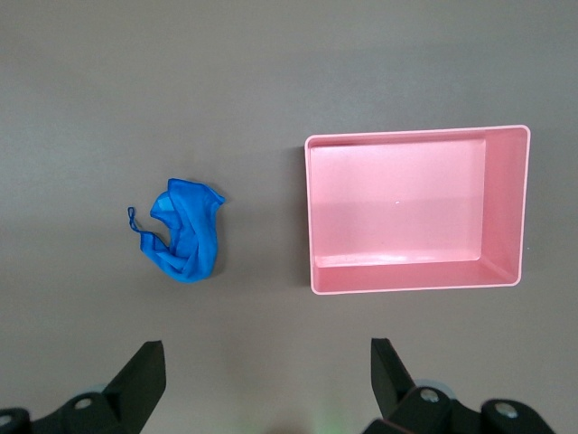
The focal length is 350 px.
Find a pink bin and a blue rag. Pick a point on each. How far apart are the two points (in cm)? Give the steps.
Pink bin: pixel (416, 210), depth ≈ 61.0 cm
Blue rag: pixel (187, 207), depth ≈ 59.4 cm
Offset across the image ≈ 39.6 cm
Depth offset = 61.0 - 59.4 = 1.6 cm
Distance = √(offset across the image² + depth offset²) = √(39.6² + 1.6²) = 39.6 cm
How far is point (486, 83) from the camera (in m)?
0.574
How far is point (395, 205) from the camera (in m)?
0.609
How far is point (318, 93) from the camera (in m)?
0.583
